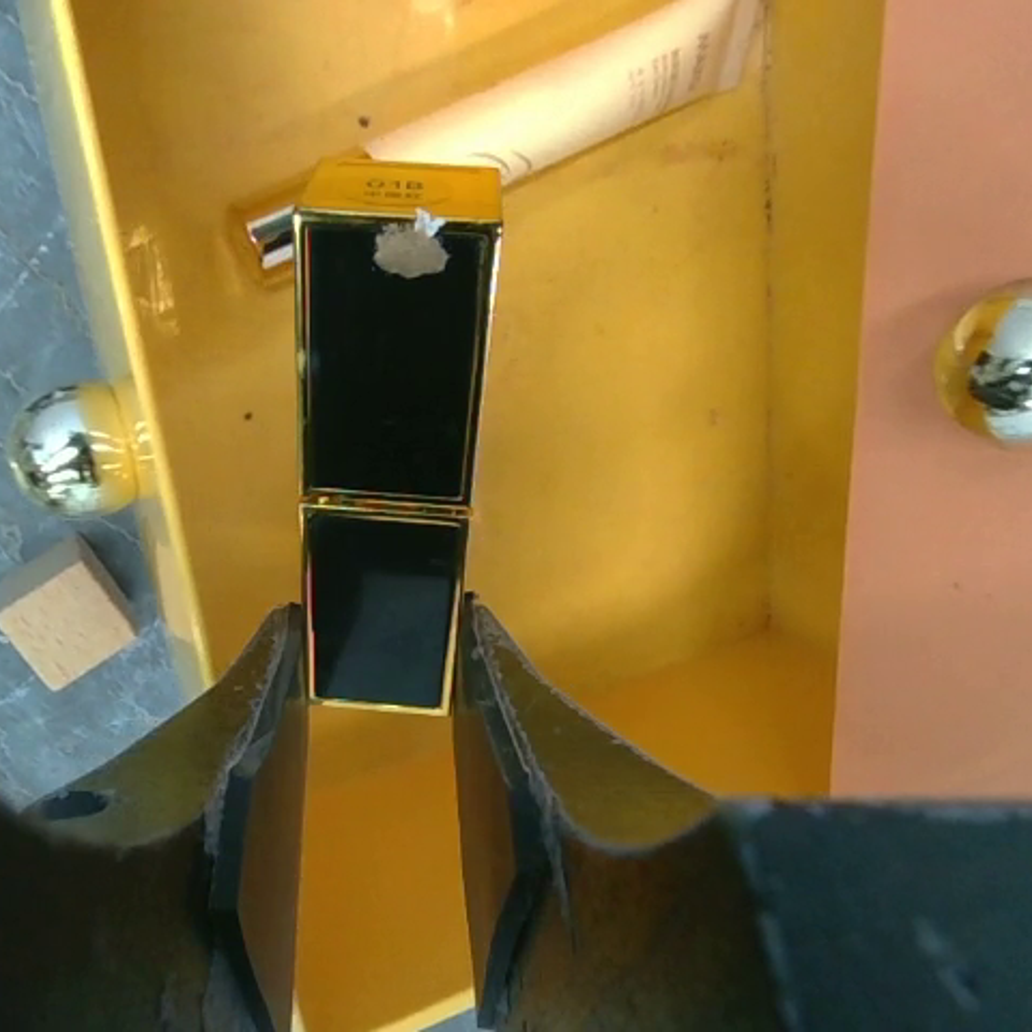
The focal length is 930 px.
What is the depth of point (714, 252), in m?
0.23
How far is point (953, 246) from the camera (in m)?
0.14
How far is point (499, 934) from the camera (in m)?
0.09
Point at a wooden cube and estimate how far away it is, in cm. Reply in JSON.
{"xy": [65, 622], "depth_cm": 26.6}
